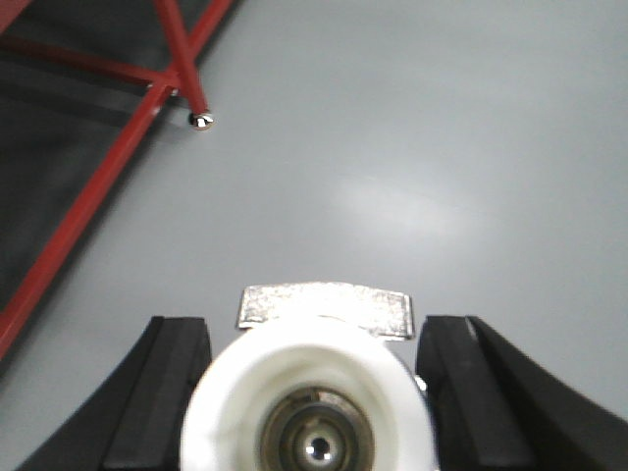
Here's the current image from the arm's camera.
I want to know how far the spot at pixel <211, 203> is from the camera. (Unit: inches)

That's 54.1 inches.

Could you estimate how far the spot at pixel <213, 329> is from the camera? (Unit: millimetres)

Roughly 1190 millimetres.

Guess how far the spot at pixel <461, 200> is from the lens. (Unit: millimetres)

1371 millimetres, roughly.

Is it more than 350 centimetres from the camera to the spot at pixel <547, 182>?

No

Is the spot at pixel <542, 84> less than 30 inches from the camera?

No

